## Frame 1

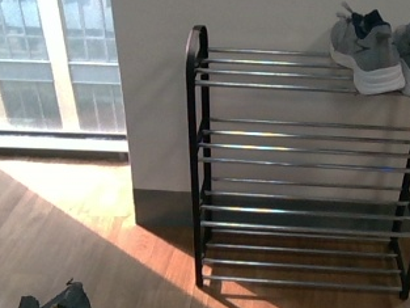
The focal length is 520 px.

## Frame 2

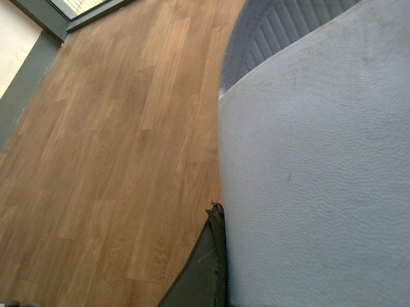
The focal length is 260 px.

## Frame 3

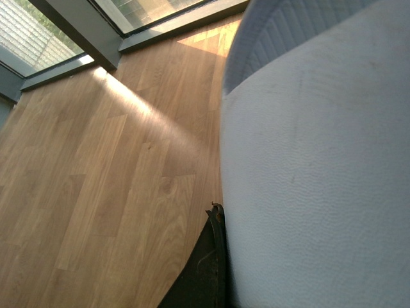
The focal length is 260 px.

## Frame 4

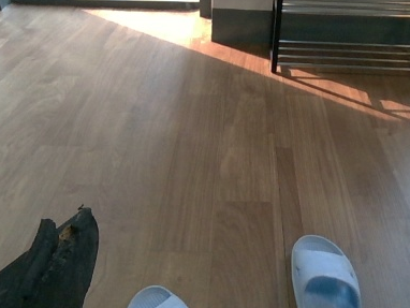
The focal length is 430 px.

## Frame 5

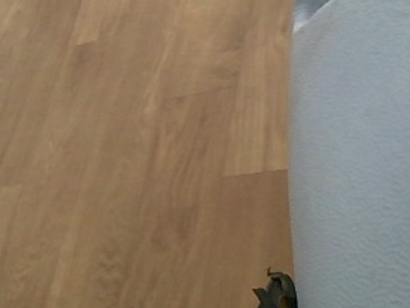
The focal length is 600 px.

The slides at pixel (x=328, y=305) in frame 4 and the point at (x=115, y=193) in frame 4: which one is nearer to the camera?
I'd say the slides at pixel (x=328, y=305) in frame 4.

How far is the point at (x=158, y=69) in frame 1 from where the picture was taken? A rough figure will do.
1.1 m.

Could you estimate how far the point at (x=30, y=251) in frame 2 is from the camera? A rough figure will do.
Estimated at 0.9 m.

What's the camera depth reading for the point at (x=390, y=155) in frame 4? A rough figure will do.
Looks like 0.9 m.

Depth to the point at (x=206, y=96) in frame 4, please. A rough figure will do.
1.2 m, roughly.

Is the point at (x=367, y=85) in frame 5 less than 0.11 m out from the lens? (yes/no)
yes

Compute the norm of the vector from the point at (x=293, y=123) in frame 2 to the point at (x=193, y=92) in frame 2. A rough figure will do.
0.8 m or so.

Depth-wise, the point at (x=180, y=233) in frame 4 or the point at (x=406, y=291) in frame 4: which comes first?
Going with the point at (x=406, y=291) in frame 4.

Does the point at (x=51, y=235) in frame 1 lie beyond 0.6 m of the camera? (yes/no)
yes

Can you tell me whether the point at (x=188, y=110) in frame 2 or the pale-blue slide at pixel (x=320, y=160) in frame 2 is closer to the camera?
Closer: the pale-blue slide at pixel (x=320, y=160) in frame 2

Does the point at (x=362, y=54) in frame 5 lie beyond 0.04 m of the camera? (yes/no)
yes

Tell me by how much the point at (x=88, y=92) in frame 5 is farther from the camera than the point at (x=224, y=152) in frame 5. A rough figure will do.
The gap is 0.2 m.

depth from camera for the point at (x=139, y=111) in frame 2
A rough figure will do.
0.9 m or so.

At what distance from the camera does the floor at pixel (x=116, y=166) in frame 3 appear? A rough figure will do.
The floor at pixel (x=116, y=166) in frame 3 sits about 0.8 m away.

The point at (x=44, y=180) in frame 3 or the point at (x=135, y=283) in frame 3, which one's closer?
The point at (x=135, y=283) in frame 3, by the look of it.

